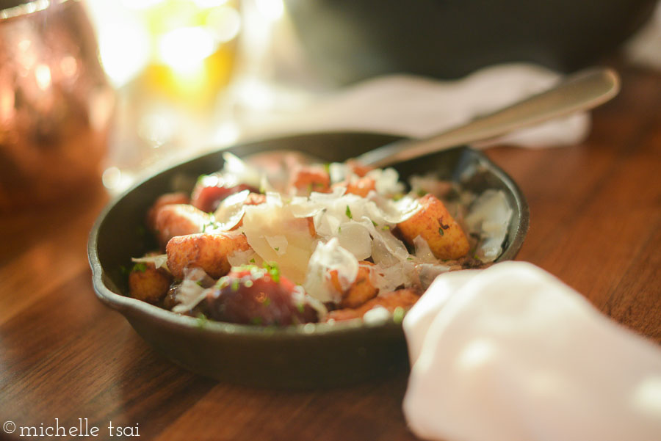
range to the cast iron skillet (cm): 27
real distance the golden brown tater tot at [203, 252] to the metal spoon at [501, 121] (cm): 15
true distance the shaved parmesan at [324, 268] to the tater tot at [377, 301] (cm): 2
distance the folded cloth napkin at [428, 107] to the cast iron skillet at [275, 345] (cm): 26
the golden brown tater tot at [203, 252] to the point at [501, 359] depth separation (cm): 6
the folded cloth napkin at [428, 107] depth (cm): 49
lens-to-metal spoon distance (cm): 38
camera range to the tater tot at [377, 301] (cm): 30
